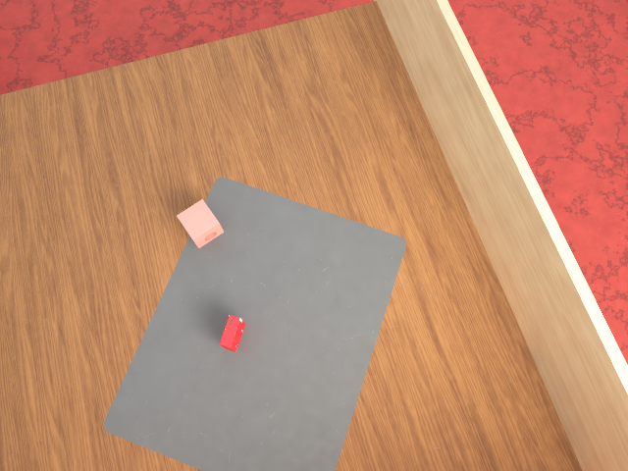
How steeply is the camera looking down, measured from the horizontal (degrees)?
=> 71
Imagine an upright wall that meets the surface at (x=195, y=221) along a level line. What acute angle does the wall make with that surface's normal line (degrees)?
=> 0
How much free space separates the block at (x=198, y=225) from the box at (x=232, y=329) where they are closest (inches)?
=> 6.8
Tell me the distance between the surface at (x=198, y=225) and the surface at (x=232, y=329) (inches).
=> 9.0
